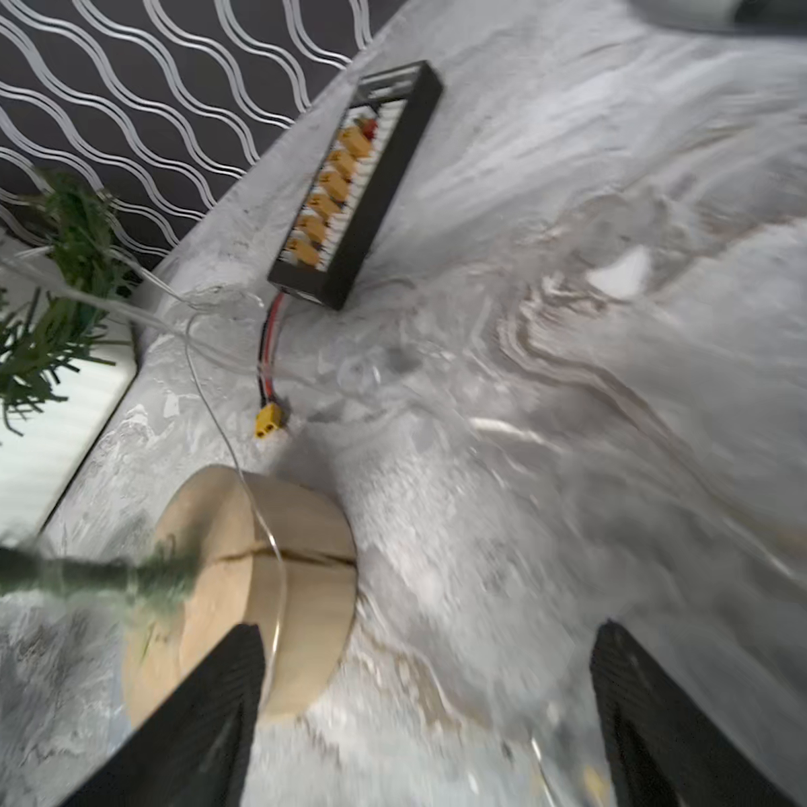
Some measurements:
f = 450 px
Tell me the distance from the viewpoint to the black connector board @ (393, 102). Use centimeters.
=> 26.9 centimeters.
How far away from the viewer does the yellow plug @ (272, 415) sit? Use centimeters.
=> 25.7 centimeters.
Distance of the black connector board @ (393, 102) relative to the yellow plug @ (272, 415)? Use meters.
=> 0.187 meters.
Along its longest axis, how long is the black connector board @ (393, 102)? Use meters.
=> 0.146 meters.
